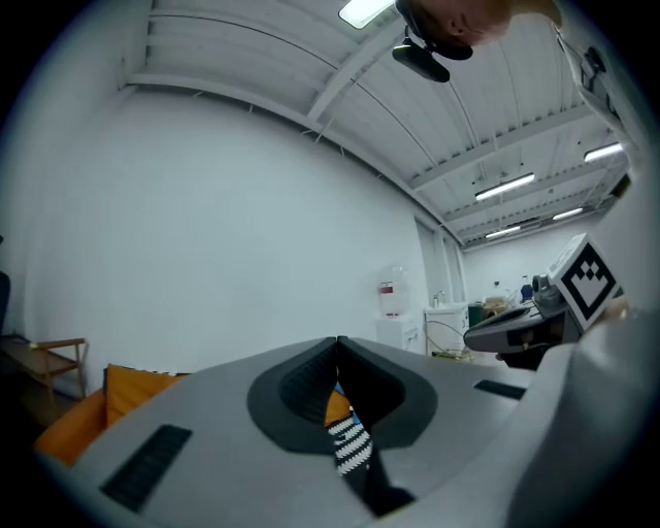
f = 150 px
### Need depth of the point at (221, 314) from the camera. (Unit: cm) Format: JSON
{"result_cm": 69.1}

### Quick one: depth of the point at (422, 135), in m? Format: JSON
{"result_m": 1.456}

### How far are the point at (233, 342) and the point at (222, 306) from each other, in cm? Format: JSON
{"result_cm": 20.2}

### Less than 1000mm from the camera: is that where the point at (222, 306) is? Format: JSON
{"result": true}

